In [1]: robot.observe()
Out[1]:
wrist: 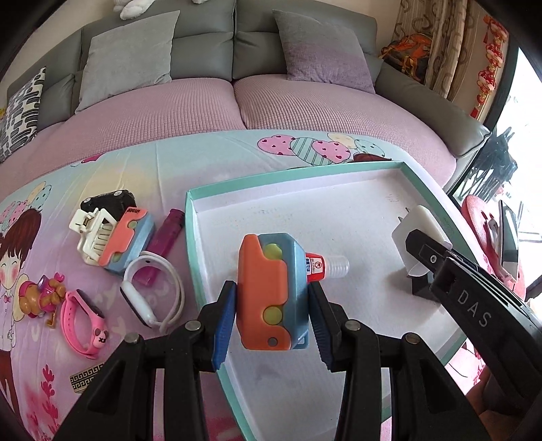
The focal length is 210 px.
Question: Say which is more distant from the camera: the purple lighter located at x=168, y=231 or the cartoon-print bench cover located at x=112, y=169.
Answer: cartoon-print bench cover

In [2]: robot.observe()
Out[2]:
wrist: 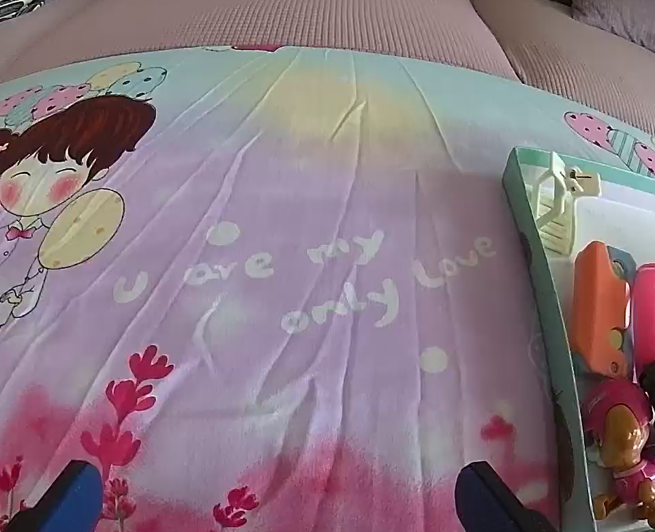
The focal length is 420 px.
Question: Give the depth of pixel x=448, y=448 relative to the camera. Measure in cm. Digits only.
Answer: 16.5

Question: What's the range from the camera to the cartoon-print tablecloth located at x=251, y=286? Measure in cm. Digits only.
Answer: 21.3

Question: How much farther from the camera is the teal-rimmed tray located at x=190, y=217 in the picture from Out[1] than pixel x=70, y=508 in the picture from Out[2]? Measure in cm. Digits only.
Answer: 9.0

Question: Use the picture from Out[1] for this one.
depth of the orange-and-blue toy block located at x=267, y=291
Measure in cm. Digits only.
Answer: 11.0

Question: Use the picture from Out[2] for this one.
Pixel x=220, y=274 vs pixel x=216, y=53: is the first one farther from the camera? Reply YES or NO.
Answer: NO

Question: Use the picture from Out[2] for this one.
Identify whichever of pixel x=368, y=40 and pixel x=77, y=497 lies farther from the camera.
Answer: pixel x=368, y=40

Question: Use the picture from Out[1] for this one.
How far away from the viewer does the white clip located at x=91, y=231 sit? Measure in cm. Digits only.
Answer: 13.0

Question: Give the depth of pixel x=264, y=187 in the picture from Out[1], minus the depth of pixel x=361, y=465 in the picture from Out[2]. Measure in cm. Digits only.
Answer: 4.4

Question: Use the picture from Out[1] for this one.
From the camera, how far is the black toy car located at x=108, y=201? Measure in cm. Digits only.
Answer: 16.6

